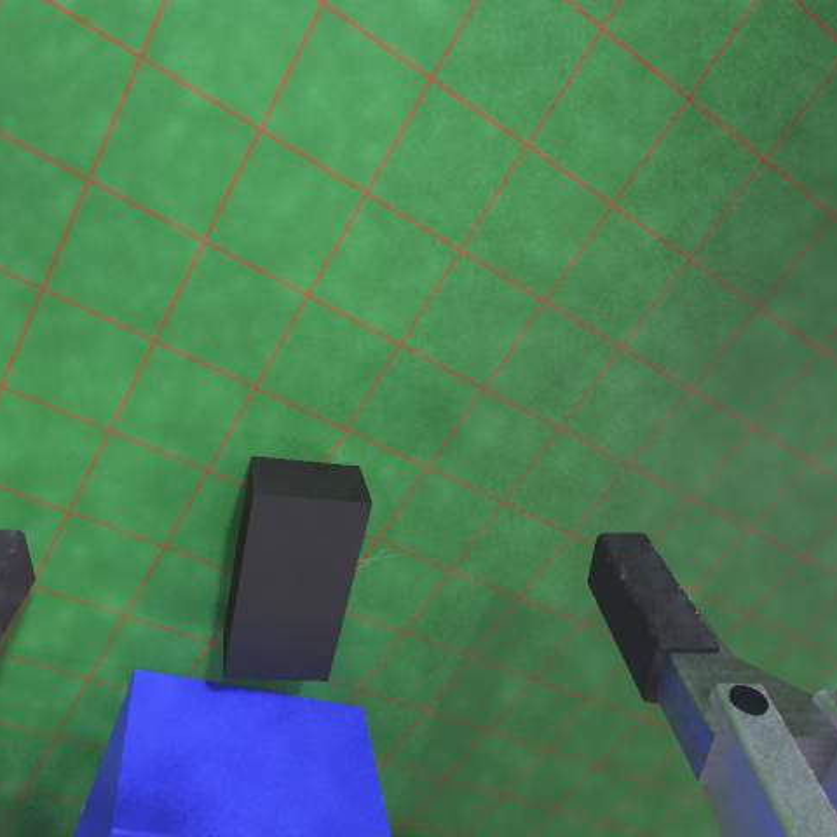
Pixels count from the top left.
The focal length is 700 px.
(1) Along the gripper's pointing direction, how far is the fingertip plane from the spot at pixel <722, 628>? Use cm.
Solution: 3.3cm
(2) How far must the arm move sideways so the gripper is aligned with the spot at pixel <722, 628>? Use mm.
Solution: 106mm right
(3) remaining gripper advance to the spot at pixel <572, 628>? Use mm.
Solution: 27mm
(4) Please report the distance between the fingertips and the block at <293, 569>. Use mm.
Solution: 7mm
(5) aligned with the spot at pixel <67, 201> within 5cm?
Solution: no
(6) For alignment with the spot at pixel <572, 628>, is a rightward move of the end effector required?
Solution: yes
